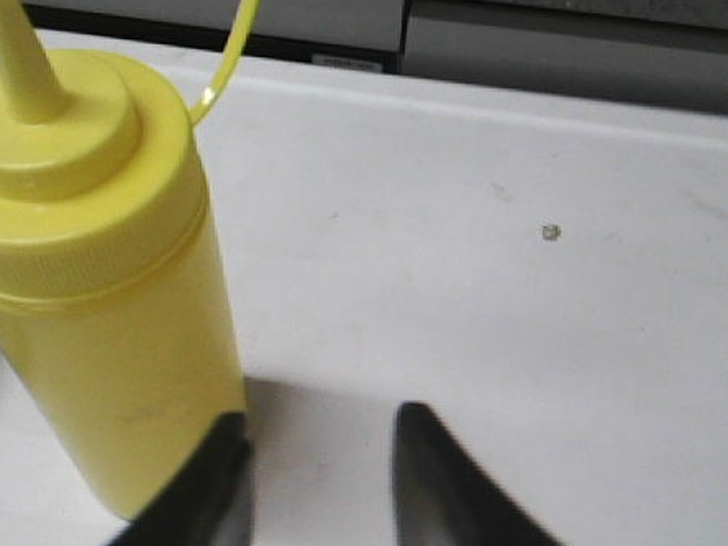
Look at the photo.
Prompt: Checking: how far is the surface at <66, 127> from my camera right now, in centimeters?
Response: The camera is 16.0 cm from the surface at <66, 127>.

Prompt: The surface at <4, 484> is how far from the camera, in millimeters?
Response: Estimated at 292 mm.

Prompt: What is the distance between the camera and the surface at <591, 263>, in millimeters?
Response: I'd estimate 364 mm.

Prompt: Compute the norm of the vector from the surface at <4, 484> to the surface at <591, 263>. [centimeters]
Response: I'd say 25.6 cm.

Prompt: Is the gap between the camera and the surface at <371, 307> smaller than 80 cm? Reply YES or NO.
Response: YES

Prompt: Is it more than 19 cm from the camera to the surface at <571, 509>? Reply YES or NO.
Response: YES

